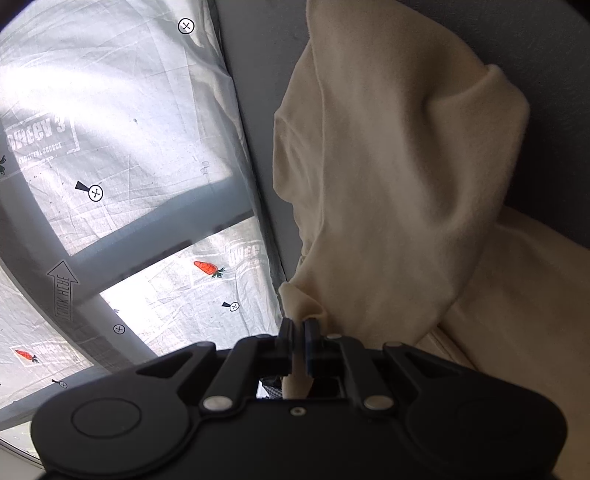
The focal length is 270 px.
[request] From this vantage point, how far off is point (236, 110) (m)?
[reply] Approx. 0.365 metres
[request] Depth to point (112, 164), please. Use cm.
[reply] Approx. 32.8 centimetres
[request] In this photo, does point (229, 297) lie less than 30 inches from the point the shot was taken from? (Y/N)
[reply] Y
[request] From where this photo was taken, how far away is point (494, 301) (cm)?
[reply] Approx. 11.5 centimetres
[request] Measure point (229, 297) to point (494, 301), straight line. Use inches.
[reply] Approx. 22.0 inches
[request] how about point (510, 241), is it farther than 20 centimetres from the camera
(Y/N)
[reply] N
